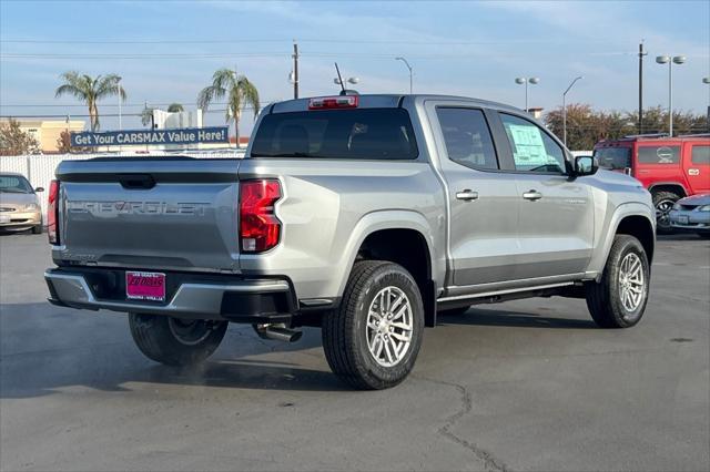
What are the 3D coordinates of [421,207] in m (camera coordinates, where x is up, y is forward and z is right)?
(0.20, 5.98, 0.46)

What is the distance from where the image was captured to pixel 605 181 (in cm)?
792

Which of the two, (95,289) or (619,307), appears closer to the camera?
(95,289)

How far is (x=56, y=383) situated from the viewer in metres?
6.35

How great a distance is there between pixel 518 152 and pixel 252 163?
2.90 m

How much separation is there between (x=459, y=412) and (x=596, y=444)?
92cm

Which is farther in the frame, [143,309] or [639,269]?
[639,269]

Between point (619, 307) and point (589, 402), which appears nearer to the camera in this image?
point (589, 402)

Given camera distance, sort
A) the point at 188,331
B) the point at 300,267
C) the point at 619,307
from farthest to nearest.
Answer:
the point at 619,307 > the point at 188,331 > the point at 300,267

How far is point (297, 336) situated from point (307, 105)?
234cm

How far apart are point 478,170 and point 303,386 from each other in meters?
2.11

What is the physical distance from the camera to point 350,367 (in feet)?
18.3

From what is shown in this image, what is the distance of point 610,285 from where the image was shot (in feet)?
25.7

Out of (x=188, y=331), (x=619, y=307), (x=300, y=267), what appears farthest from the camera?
(x=619, y=307)

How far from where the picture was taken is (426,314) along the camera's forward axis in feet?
20.7

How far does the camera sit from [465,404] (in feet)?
18.3

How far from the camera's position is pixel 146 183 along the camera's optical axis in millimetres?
5391

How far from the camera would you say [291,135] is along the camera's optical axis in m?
7.20

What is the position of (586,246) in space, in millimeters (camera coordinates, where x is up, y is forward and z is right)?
(-92, 7547, 2027)

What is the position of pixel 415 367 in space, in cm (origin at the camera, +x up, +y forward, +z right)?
(-101, 660, 46)

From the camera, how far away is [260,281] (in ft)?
16.5

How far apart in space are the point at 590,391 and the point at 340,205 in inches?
86.0

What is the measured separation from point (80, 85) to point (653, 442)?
47634 millimetres
